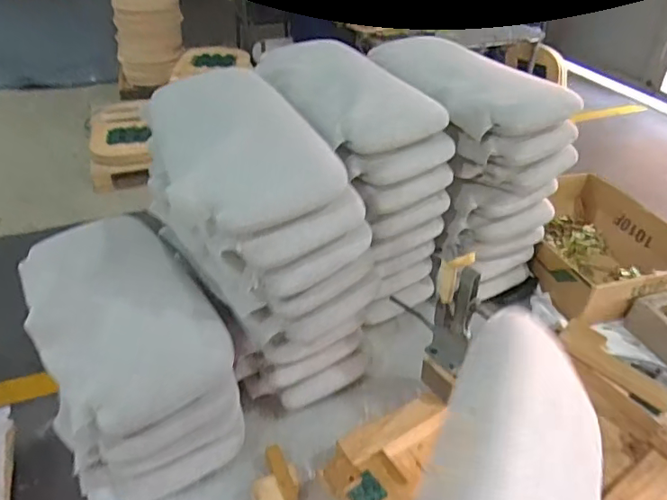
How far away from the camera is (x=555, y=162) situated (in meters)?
0.97

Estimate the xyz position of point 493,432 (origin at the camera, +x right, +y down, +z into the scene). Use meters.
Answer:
(0.092, 0.105, 0.304)

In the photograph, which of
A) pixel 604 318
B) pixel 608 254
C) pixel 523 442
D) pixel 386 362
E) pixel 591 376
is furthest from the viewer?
pixel 608 254

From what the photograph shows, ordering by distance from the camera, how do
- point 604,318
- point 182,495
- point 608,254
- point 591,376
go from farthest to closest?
point 608,254
point 604,318
point 591,376
point 182,495

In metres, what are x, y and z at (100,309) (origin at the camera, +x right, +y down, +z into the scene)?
(-0.333, 0.085, 0.747)

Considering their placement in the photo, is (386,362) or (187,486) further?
(386,362)

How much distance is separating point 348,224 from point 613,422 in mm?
551

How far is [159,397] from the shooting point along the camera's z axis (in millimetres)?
689

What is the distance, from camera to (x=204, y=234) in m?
0.76

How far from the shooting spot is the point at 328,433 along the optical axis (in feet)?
2.82

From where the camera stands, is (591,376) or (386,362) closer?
(591,376)

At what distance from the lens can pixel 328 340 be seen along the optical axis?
83.2 cm

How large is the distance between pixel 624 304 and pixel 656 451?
32.6 cm

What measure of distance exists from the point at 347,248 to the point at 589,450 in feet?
1.40

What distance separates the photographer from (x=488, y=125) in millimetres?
879

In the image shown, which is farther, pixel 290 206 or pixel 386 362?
pixel 386 362

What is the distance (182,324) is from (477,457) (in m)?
0.54

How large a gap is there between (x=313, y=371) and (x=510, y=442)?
56.7 cm

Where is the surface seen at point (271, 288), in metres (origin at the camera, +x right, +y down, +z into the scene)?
(-0.085, 0.052, 0.713)

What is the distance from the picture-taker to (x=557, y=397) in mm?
376

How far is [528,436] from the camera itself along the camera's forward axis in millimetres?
321

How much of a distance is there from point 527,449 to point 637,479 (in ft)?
1.90

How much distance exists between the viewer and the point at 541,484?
31.6 centimetres
